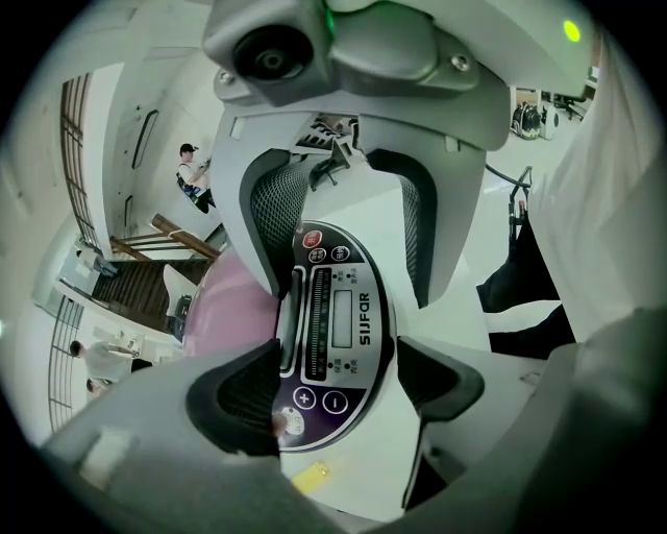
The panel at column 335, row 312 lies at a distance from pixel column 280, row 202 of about 88 millimetres.
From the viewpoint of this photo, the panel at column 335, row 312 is 108 millimetres away.
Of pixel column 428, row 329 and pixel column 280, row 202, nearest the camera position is pixel column 280, row 202.
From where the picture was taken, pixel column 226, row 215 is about 84 millimetres away.
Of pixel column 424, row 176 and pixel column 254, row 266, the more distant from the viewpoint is pixel column 254, row 266.
